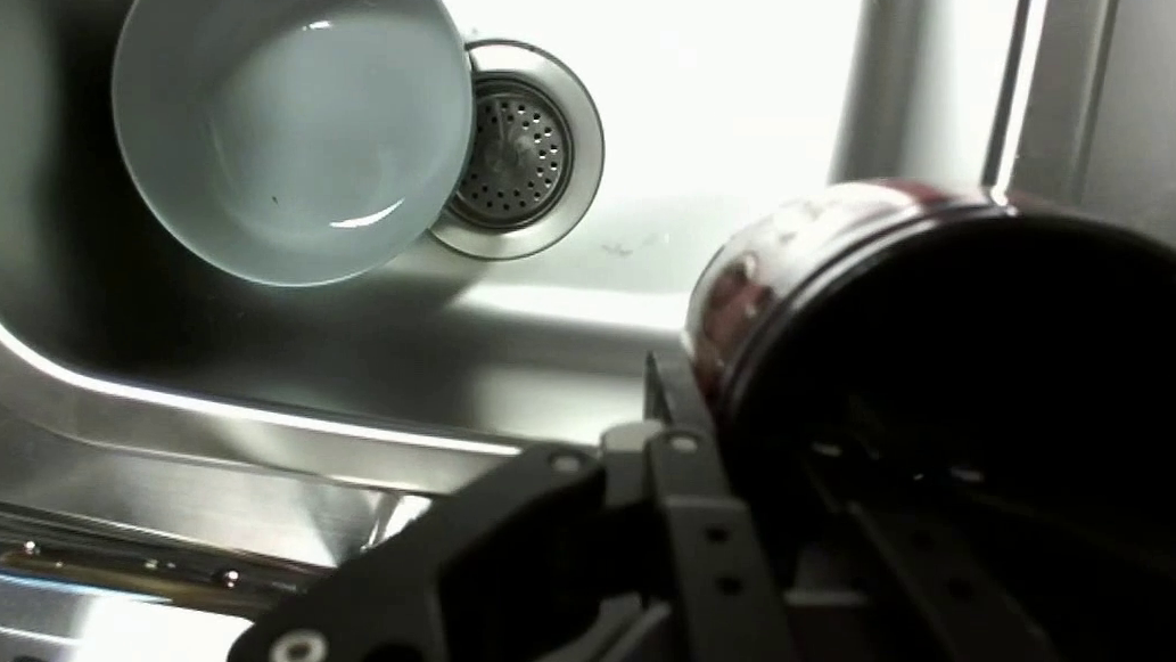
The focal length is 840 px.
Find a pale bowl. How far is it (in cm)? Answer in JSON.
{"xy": [293, 103], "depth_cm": 46.5}
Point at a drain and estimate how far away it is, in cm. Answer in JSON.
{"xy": [515, 154], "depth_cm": 46.2}
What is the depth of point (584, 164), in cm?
45.7
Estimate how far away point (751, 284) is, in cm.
15.4
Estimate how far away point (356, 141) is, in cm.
46.4
